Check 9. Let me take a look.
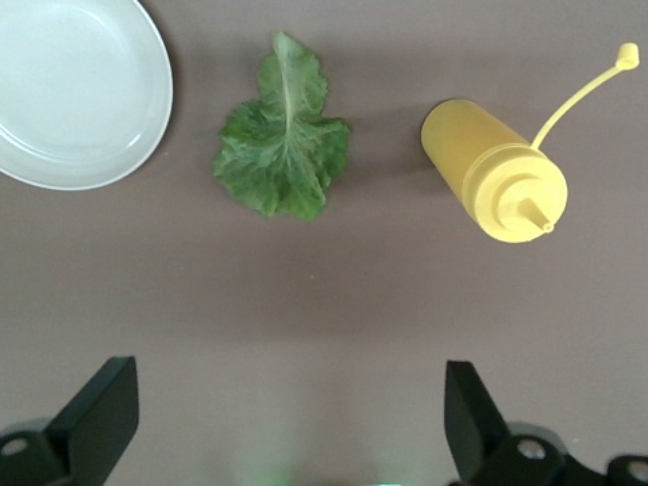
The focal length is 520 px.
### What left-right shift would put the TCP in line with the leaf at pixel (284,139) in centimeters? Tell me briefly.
2.8 cm to the left or so.

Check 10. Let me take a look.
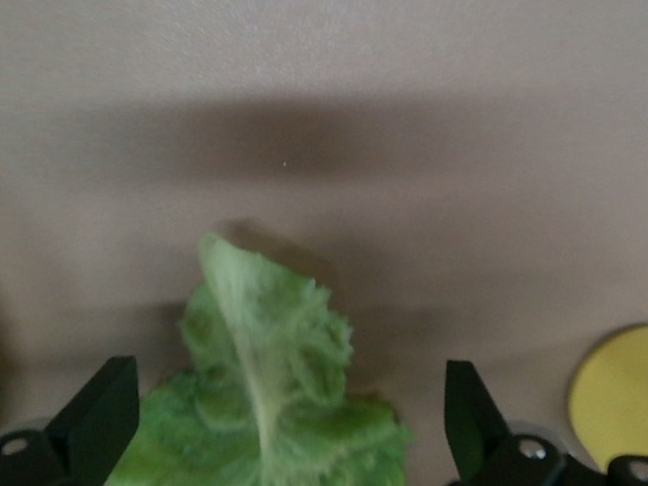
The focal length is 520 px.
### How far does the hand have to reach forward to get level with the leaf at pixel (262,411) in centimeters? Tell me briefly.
I'd say 1.7 cm.

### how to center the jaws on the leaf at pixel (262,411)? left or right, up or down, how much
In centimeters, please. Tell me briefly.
It needs 1.3 cm to the left and 2.2 cm down.

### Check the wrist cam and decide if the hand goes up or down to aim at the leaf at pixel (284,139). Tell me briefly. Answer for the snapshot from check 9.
I'd say up.

